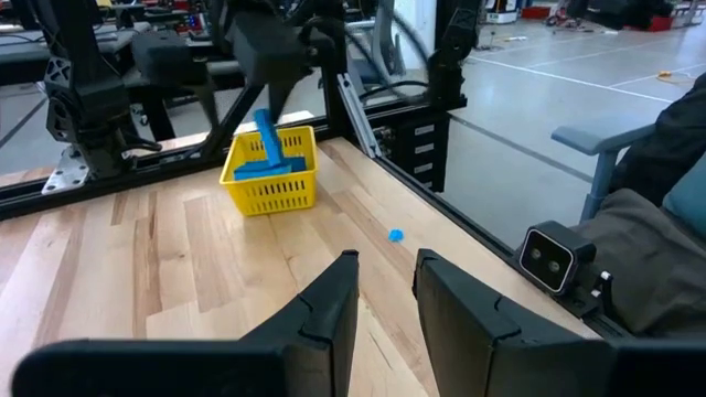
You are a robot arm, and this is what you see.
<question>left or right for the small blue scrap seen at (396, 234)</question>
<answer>Right.</answer>
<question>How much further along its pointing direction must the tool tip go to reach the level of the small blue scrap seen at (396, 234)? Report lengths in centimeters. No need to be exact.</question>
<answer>25 cm.</answer>
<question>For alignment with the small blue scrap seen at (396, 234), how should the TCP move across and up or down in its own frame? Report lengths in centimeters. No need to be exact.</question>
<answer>3 cm to the right; 11 cm down.</answer>
